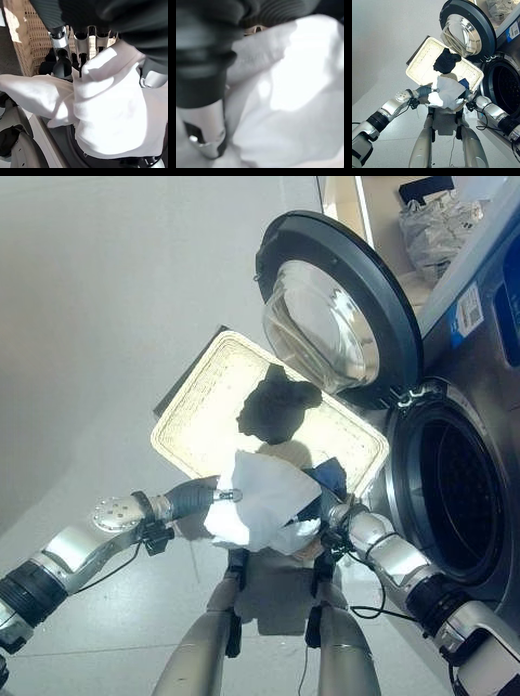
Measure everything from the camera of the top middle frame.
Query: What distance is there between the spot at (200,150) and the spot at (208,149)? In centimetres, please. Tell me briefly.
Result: From the spot at (200,150) to the spot at (208,149) it is 0.8 centimetres.
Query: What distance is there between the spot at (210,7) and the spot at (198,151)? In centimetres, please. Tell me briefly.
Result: From the spot at (210,7) to the spot at (198,151) it is 11.5 centimetres.
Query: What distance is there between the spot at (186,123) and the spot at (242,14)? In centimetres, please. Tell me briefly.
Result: From the spot at (186,123) to the spot at (242,14) it is 8.6 centimetres.
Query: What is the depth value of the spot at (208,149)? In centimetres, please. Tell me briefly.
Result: The range from the camera to the spot at (208,149) is 9.6 centimetres.
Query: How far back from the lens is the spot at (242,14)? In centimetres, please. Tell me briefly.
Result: The camera sees the spot at (242,14) at a depth of 6.7 centimetres.
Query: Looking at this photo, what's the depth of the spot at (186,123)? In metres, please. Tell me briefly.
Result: The camera sees the spot at (186,123) at a depth of 0.082 metres.
